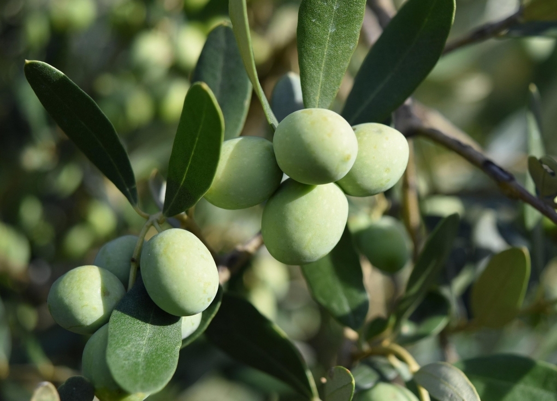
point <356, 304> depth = 25.4 centimeters
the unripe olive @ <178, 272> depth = 18.7 centimeters
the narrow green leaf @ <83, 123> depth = 21.3 centimeters
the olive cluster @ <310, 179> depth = 19.1 centimeters
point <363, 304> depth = 25.4 centimeters
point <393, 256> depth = 27.3 centimeters
